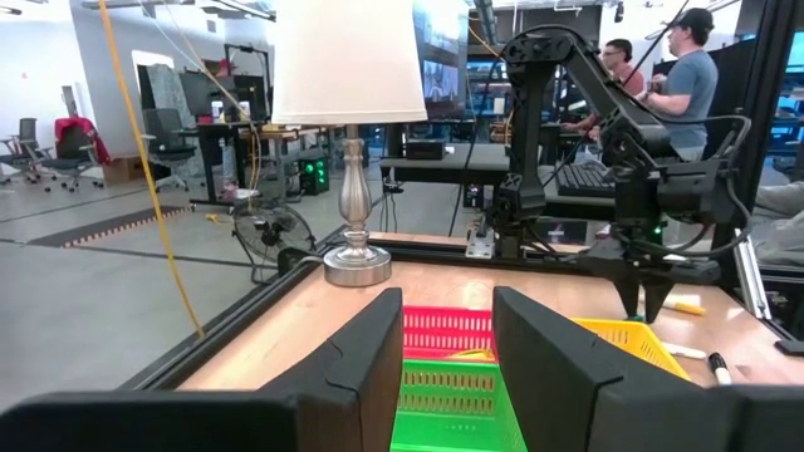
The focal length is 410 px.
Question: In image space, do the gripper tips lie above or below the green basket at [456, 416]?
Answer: The gripper tips appear above the green basket at [456, 416] in the image.

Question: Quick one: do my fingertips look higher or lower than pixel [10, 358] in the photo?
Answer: The fingertips are higher in the photo.

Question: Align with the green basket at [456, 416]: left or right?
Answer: The answer is right.

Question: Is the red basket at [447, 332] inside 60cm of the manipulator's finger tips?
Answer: Yes

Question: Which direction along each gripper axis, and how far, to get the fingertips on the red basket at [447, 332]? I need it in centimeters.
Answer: Shift 4.4cm right, 25.3cm down and 36.1cm forward.

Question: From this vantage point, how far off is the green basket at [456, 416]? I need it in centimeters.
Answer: I'd estimate 41.1cm.

